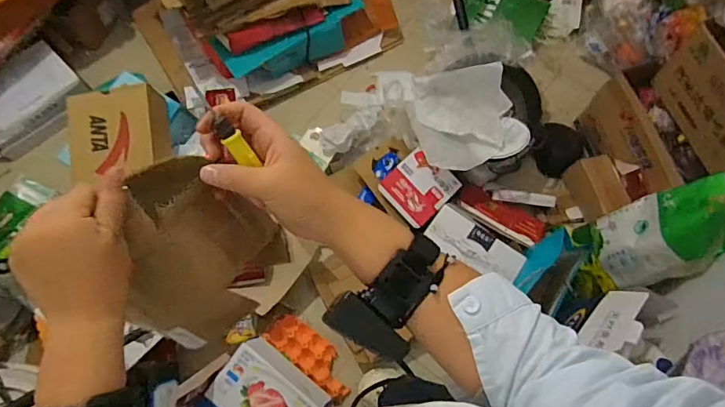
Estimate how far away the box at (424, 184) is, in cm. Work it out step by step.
Edges: (450, 171), (403, 218)
Actual span ~ 19.3 cm
Span in the image = sqrt((450 - 403)**2 + (218 - 171)**2) = 66 px
Focal length ~ 470 px
Depth = focal length * actual span / span in the image = 470 * 19.3 / 66 = 137.4 cm
